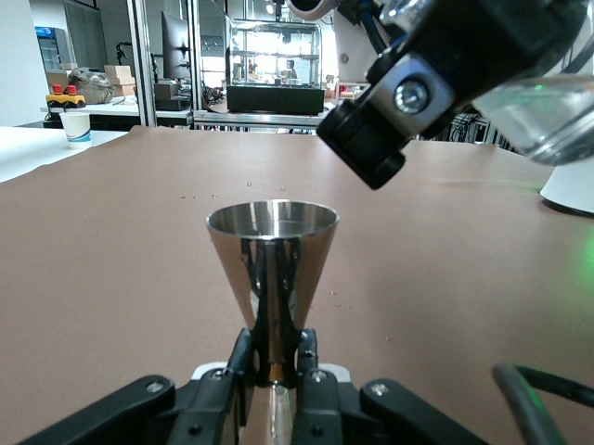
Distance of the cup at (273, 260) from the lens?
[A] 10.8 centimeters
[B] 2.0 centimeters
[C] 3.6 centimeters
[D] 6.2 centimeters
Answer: [A]
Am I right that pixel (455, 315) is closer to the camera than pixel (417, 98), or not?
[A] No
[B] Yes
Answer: [A]
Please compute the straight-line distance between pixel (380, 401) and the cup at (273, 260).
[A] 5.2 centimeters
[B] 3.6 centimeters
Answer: [A]
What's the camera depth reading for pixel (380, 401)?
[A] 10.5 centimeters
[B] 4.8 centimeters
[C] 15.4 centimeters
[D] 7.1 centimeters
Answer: [A]
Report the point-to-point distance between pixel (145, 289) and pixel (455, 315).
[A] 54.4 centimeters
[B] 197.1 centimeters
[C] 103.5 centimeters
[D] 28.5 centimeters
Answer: [D]
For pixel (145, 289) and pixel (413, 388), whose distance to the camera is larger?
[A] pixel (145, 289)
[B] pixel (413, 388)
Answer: [A]
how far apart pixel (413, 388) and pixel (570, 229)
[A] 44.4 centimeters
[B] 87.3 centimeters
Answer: [A]
